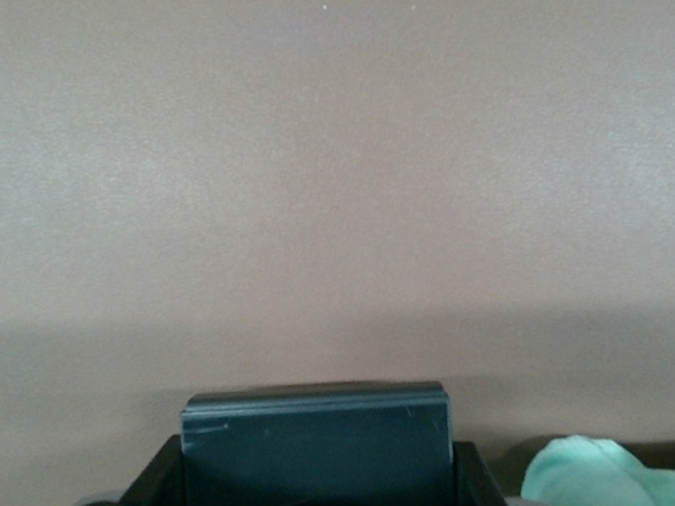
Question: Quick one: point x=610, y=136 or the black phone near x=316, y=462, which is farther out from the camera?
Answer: My answer is point x=610, y=136.

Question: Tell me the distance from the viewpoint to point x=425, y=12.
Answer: Its depth is about 17.2 centimeters.

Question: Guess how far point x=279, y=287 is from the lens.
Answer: 17.3 centimeters, roughly.

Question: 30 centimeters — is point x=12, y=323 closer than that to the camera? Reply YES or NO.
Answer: YES.

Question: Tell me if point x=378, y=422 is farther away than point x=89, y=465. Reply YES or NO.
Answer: NO.

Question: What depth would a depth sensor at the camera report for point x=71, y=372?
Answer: Around 17.5 centimeters.

